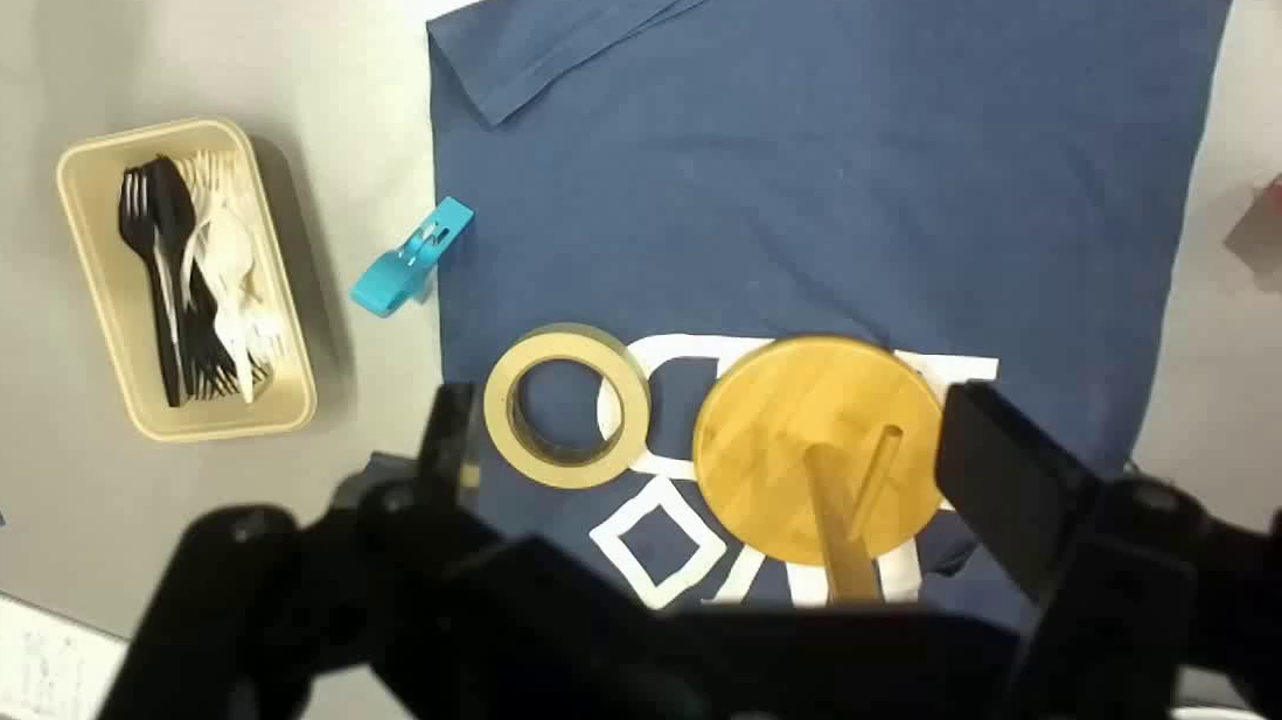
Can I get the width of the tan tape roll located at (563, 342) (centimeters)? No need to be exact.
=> It measures about 11 cm.
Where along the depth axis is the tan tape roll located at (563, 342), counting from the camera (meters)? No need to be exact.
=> The depth is 0.57 m.
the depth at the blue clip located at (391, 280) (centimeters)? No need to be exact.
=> Somewhere near 49 cm.
